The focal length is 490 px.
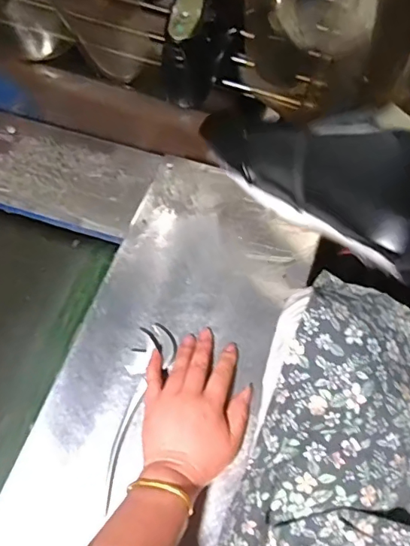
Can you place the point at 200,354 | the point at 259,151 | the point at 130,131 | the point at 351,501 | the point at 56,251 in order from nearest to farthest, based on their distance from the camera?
the point at 351,501
the point at 259,151
the point at 200,354
the point at 56,251
the point at 130,131

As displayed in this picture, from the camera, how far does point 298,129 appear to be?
448 mm

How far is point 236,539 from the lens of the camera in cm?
38.6

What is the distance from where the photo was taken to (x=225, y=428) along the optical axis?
0.483 meters

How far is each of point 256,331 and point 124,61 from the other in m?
0.499

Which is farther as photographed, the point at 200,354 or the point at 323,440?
the point at 200,354

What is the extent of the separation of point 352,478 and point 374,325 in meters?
0.142

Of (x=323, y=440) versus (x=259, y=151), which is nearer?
(x=323, y=440)

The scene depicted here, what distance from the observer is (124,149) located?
2.195 feet

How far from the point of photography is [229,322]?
22.14 inches

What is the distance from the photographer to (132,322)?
0.566m

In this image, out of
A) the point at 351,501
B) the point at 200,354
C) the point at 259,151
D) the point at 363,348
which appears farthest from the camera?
the point at 200,354

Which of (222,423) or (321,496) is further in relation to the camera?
(222,423)

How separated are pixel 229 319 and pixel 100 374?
153 millimetres

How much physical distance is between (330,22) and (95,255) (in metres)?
0.585

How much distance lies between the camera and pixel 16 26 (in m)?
0.796

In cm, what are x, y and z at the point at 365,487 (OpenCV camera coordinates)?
(13.3, 17.9, 39.2)

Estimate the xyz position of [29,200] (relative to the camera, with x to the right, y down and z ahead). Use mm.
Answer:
(-218, -90, 654)

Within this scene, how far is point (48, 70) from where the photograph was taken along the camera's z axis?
0.822m

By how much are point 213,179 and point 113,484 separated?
37.2 centimetres

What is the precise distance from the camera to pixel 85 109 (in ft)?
2.545

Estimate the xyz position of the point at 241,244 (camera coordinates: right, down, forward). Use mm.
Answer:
(45, -34, 600)

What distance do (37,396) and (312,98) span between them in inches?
24.98
